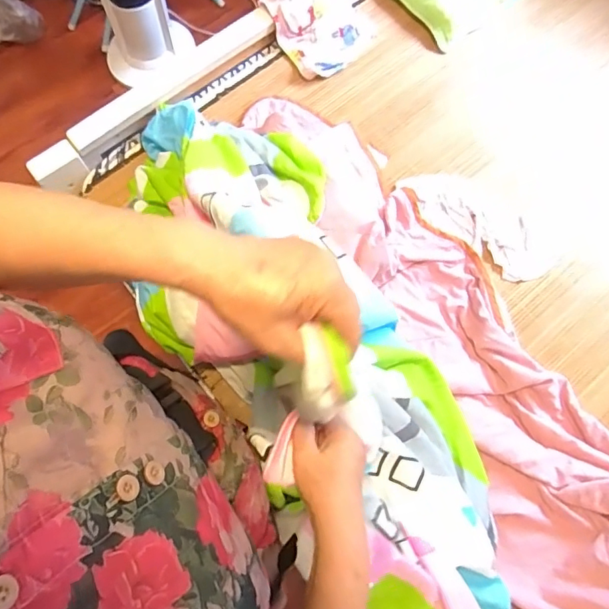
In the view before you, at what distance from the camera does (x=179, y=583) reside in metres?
0.226

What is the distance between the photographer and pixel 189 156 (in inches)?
30.09

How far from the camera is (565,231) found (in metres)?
1.021

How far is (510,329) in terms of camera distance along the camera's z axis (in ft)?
3.055

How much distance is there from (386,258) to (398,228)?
0.365ft

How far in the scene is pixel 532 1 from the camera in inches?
46.31

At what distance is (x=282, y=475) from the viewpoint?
43.6 cm

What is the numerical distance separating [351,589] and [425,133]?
0.935 m

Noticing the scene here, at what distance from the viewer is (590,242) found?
3.336ft

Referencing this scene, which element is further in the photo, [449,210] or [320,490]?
[449,210]

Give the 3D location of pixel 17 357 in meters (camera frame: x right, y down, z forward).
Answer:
(-0.142, 0.026, 0.228)

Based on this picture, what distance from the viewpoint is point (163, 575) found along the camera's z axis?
224 mm

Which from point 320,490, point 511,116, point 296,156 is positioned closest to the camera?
point 320,490

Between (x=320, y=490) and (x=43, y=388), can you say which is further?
(x=320, y=490)

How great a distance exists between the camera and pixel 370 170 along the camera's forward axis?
101.3 cm

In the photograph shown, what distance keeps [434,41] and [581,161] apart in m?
0.419

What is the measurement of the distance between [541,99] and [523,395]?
2.229ft

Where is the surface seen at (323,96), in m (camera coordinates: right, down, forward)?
(0.039, -0.461, 1.063)

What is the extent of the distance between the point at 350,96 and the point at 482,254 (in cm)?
44.2

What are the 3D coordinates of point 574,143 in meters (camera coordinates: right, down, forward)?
(0.586, -0.352, 1.099)

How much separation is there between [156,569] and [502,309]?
0.864 m

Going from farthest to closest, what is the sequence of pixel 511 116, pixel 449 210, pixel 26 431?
1. pixel 511 116
2. pixel 449 210
3. pixel 26 431
